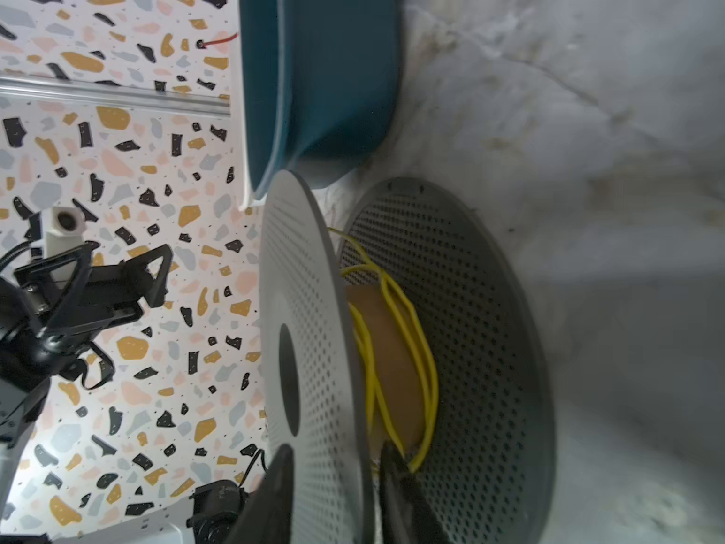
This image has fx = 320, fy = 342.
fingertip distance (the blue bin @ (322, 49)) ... 14.8 centimetres
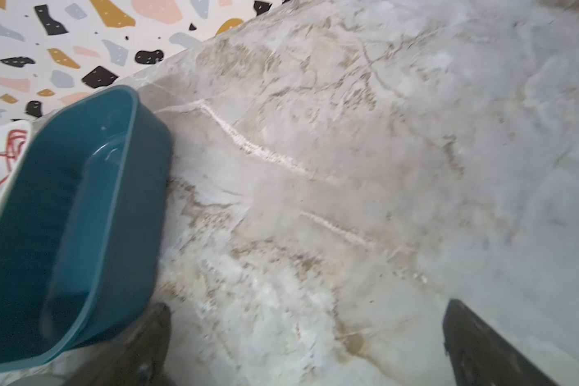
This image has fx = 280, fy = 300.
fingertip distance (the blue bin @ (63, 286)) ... 33.4 centimetres
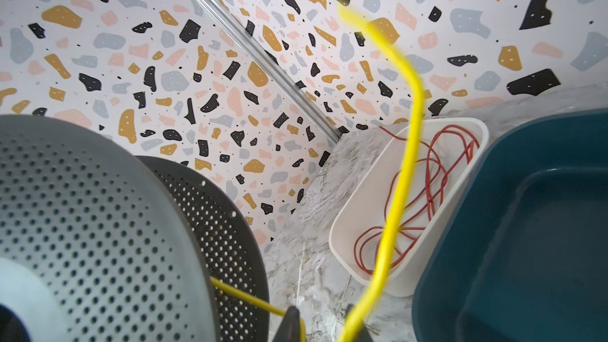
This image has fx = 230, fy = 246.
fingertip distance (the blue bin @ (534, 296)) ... 22.5 centimetres
